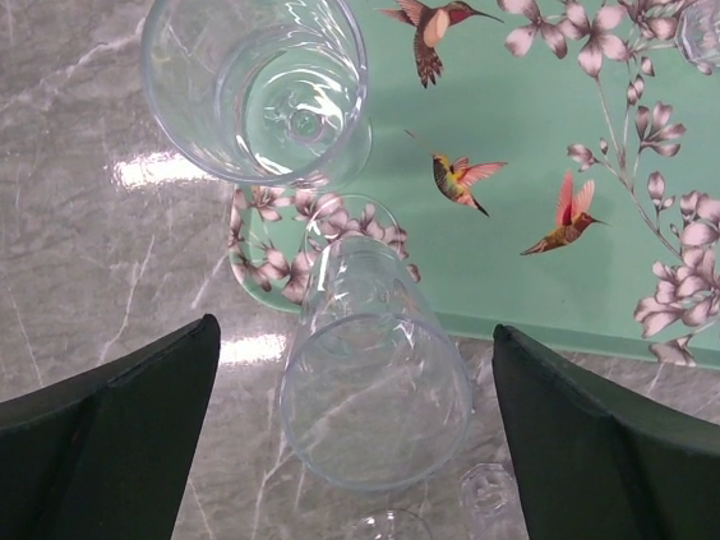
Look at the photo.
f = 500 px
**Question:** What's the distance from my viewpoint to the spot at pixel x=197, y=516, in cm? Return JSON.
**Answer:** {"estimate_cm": 40.2}

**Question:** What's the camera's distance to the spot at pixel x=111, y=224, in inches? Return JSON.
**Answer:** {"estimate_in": 13.8}

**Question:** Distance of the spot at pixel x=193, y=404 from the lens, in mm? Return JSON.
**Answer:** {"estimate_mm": 131}

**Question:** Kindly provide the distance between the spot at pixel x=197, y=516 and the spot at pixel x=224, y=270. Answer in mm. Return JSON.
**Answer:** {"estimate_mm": 205}

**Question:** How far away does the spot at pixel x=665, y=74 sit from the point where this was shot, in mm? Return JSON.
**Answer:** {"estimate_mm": 345}

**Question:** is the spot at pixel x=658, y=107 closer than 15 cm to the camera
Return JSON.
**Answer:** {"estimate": false}

